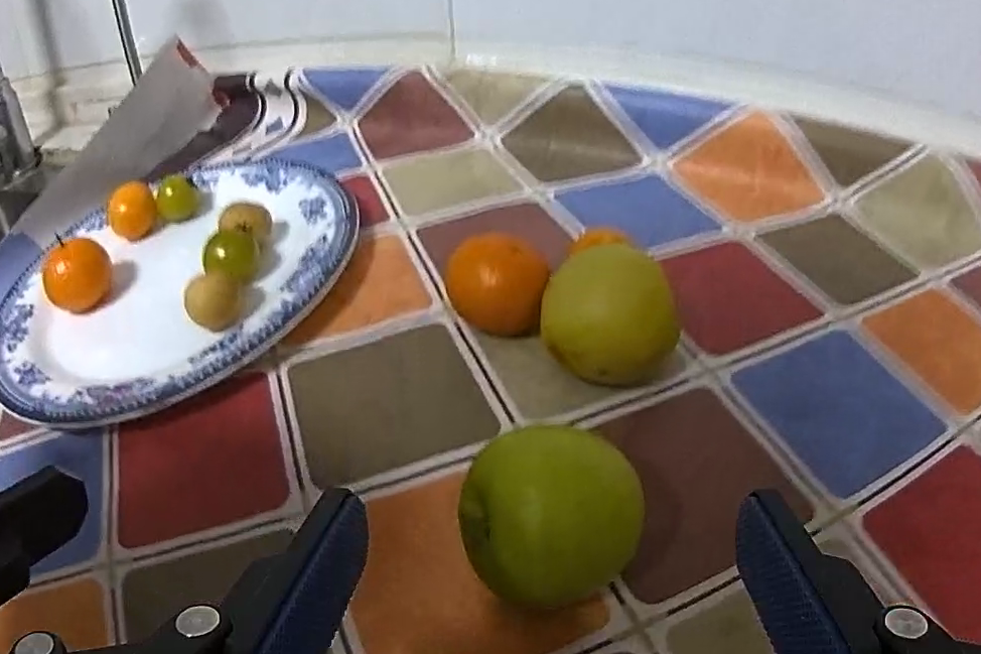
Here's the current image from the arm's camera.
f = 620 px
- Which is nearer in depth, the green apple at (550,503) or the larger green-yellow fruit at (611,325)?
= green apple
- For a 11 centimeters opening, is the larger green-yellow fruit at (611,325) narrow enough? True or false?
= True.
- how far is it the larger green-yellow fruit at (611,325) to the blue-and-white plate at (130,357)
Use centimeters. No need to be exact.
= 21
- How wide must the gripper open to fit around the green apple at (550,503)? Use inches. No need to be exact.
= 2
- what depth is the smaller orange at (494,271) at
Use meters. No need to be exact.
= 0.23
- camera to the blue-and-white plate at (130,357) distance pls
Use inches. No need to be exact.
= 9
